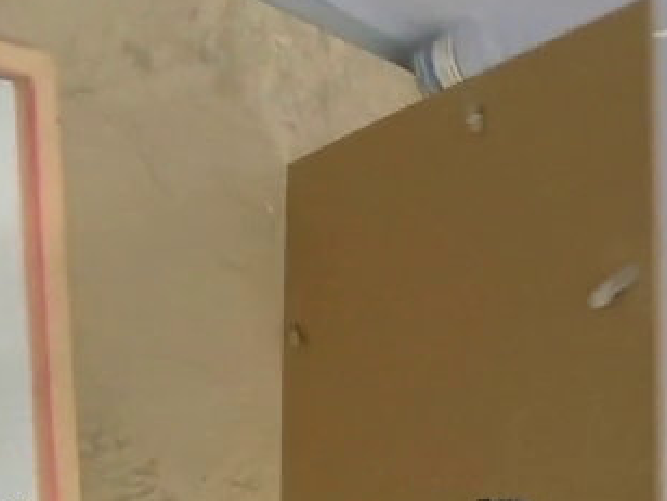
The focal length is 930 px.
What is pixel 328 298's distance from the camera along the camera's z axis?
23.20 inches

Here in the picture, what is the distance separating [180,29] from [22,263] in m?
0.195

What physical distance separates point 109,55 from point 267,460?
268mm

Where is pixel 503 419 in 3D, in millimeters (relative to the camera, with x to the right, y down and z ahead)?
(83, 83, 453)

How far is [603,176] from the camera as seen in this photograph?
0.427m

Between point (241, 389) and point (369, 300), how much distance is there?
0.105 m

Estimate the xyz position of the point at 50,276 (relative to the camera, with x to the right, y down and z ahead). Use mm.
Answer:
(-146, 14, 478)

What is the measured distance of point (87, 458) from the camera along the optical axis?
489mm

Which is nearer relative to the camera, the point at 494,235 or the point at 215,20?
the point at 494,235

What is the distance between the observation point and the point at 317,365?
23.17 inches

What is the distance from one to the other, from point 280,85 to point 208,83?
0.073 metres

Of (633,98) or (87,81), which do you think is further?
(87,81)

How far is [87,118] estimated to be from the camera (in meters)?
0.524

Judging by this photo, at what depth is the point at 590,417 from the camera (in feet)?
1.346

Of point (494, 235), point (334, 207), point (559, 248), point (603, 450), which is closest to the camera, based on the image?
point (603, 450)

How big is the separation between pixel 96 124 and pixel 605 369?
0.305 meters

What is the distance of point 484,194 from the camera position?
0.489 m

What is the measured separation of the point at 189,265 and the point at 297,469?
149 mm

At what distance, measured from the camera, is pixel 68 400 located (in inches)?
18.74

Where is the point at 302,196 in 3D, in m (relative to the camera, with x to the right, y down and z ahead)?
(-0.022, -0.035, 0.631)

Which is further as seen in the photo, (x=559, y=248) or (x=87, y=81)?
(x=87, y=81)

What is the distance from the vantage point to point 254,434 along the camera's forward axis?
0.594 metres

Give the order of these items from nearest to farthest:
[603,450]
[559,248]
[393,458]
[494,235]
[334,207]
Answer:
1. [603,450]
2. [559,248]
3. [494,235]
4. [393,458]
5. [334,207]
